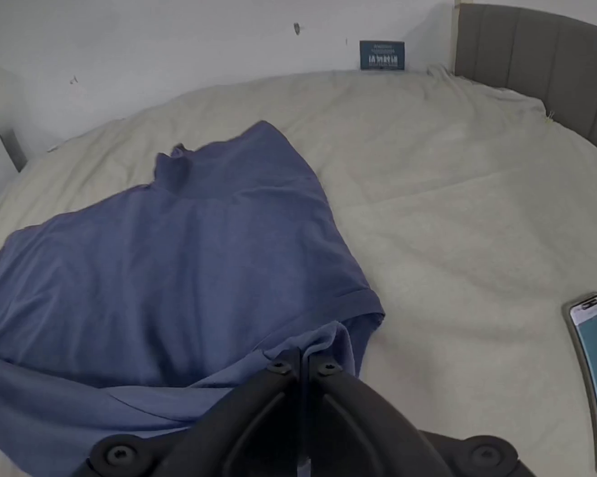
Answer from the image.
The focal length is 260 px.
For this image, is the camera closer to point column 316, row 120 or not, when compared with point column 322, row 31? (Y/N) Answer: Y
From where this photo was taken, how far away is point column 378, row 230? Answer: About 22.3 cm from the camera.
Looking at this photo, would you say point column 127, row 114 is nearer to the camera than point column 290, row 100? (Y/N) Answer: N
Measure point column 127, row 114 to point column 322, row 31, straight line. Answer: My estimate is 84.4 cm.
